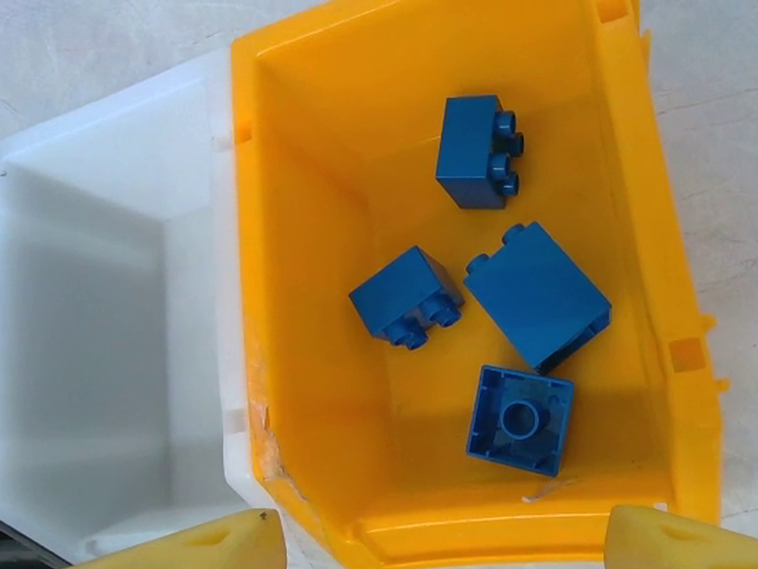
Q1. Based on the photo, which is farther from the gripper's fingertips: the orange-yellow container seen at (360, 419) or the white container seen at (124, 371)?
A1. the white container

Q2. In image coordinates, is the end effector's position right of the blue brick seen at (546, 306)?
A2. no

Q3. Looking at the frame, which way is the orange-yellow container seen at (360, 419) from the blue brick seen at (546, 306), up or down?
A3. down

